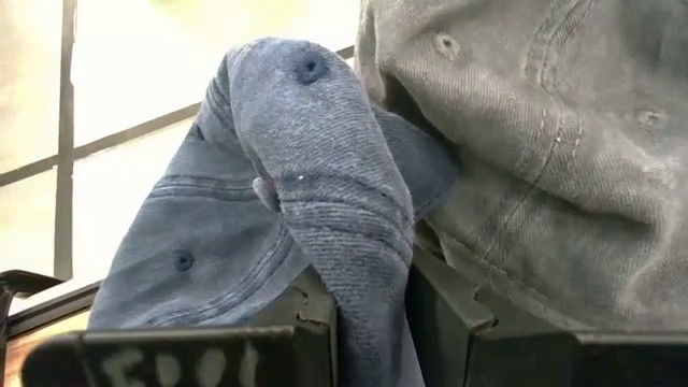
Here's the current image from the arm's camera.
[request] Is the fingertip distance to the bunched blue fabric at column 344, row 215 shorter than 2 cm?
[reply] No
